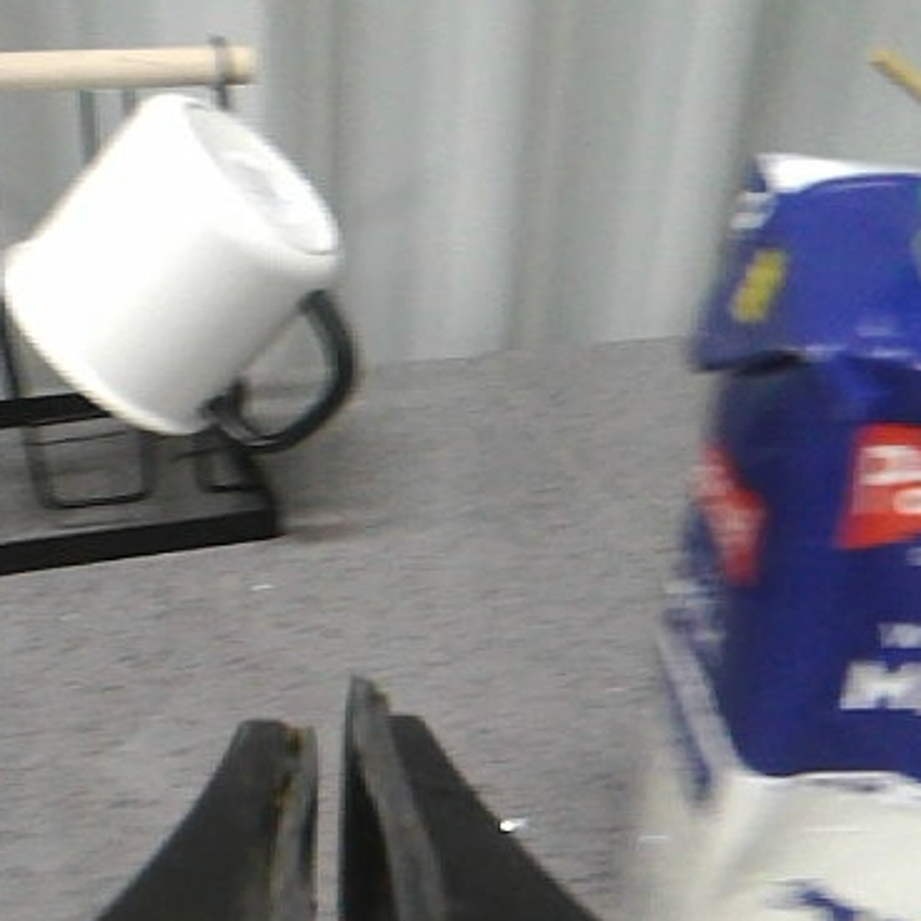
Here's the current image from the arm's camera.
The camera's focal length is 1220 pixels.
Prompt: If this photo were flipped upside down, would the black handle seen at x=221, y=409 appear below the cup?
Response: no

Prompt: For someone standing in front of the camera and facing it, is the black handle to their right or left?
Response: right

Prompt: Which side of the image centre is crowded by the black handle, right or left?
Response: left

